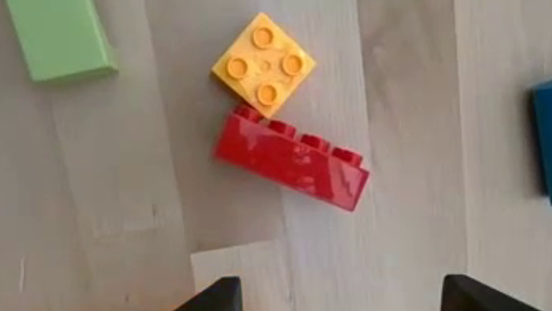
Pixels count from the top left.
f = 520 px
Suppose the photo is turned upside down. Does the red brick at 294,161 end up nearer the top than the yellow square brick at 267,61? yes
With y measured upward from the image's bottom edge, which of the red brick at 294,161 or the yellow square brick at 267,61 comes first when sorting by y descending? the yellow square brick
